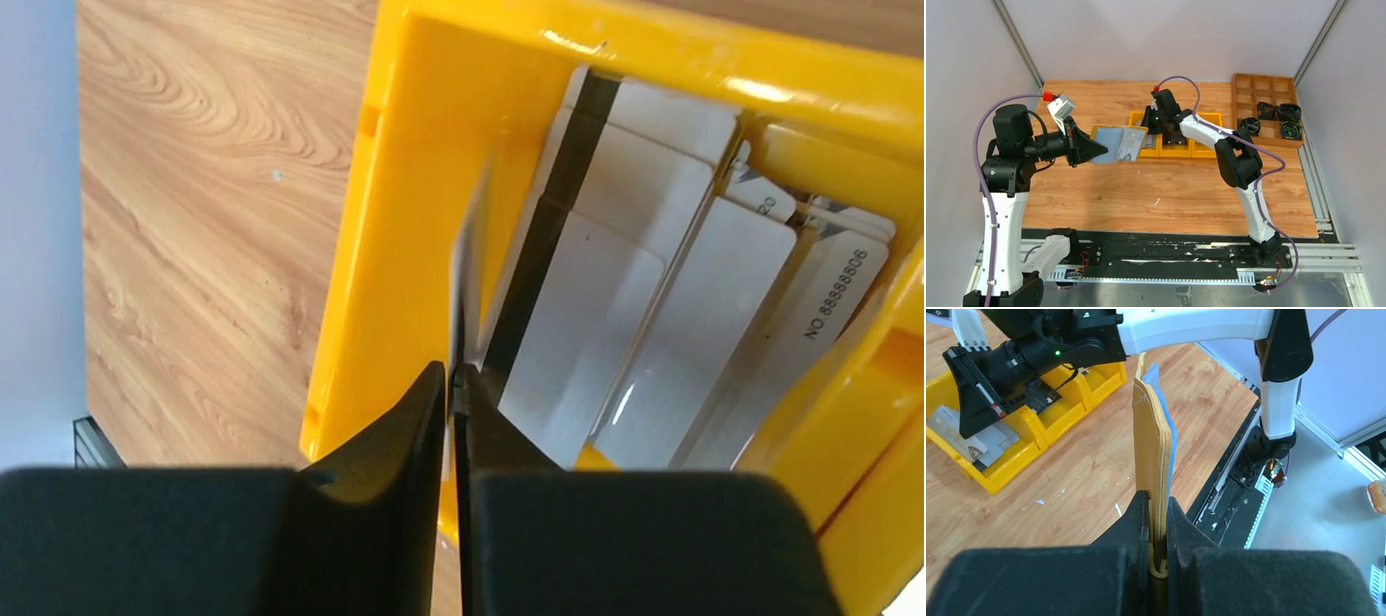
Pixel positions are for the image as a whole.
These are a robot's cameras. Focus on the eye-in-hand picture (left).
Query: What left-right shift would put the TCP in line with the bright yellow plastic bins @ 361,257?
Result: left by 23 millimeters
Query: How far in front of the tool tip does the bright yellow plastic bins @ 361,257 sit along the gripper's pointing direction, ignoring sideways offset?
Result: 18 millimeters
